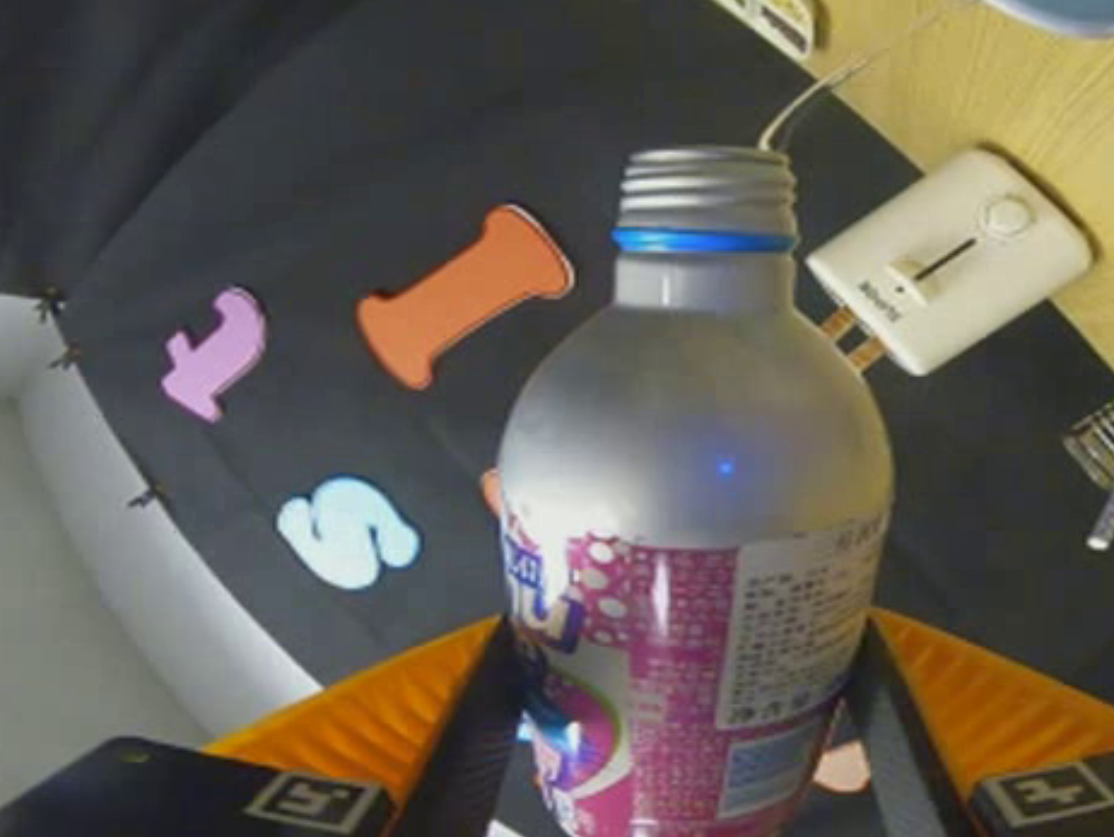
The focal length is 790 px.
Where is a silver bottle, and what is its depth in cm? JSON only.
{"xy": [698, 471], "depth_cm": 10.1}
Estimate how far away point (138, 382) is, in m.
1.10
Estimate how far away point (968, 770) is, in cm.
8.5
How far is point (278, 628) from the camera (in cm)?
110.1
